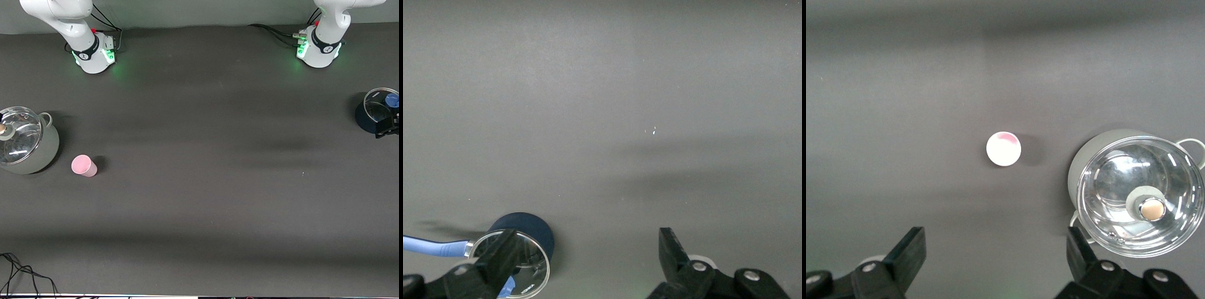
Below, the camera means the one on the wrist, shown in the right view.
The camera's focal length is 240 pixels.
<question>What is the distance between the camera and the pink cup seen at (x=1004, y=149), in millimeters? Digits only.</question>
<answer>601</answer>
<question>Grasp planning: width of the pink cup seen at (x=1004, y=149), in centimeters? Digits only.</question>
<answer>8.7</answer>
